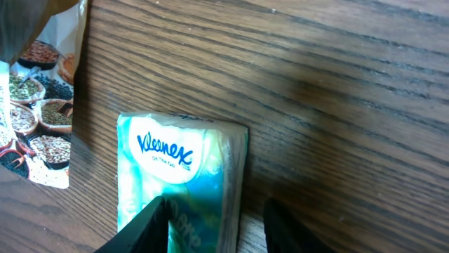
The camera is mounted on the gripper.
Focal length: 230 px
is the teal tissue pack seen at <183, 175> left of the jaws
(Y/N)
Y

